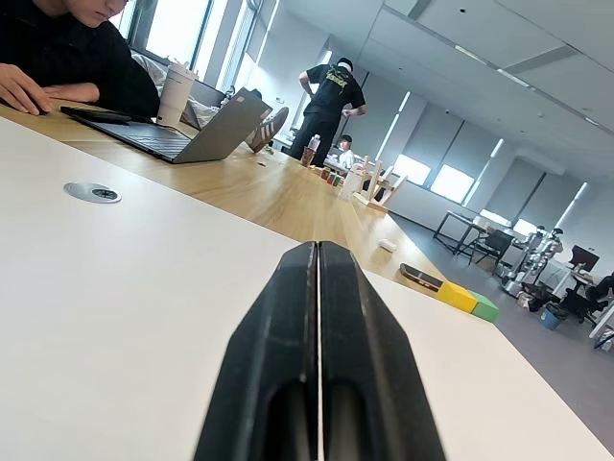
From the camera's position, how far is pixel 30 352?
172 mm

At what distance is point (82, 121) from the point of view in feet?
2.30

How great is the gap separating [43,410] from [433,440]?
7.74 inches

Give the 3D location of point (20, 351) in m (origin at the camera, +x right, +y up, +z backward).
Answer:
(-0.172, -0.064, -0.170)

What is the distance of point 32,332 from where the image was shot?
0.18 m

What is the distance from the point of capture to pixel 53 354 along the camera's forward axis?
0.583 ft

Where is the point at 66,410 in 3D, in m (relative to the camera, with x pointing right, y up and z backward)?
(-0.131, -0.090, -0.155)

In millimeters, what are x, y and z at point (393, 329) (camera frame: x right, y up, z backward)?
(19, -19, -65)

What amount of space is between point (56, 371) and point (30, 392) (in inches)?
0.67

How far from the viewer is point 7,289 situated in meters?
0.20

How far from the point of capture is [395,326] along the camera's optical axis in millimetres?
66

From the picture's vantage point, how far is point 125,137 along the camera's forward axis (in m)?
0.69

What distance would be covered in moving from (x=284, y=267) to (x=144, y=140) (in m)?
0.83

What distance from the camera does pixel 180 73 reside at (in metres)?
1.01

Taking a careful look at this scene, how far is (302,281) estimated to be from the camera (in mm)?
72

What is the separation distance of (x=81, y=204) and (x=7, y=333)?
0.22m

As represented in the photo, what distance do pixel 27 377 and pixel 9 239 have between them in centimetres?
15.4
